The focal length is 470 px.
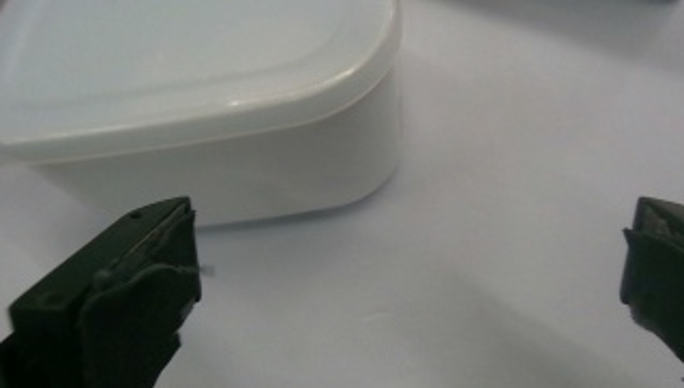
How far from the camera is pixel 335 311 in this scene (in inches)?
5.94

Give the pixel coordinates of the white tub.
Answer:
(194, 69)

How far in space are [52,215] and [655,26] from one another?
257mm

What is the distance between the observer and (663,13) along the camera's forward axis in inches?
7.09

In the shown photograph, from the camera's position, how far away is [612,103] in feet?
0.542

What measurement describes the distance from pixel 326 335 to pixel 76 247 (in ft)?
0.357

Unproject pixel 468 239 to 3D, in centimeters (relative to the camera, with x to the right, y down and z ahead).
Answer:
(4.2, 1.5, 15.3)

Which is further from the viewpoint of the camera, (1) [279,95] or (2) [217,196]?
(2) [217,196]

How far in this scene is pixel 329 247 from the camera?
0.163m

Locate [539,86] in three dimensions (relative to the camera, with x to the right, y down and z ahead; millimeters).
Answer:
(77, -42, 177)

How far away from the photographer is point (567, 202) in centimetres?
15.1

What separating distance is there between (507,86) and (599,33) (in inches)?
1.81

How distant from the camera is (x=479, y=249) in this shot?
0.150 meters

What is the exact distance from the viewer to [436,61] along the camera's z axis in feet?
0.638

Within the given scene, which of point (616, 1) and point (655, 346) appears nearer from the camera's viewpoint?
point (655, 346)

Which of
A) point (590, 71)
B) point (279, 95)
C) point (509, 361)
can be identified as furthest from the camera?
point (590, 71)

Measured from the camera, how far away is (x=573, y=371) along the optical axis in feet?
0.417

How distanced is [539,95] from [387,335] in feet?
0.351
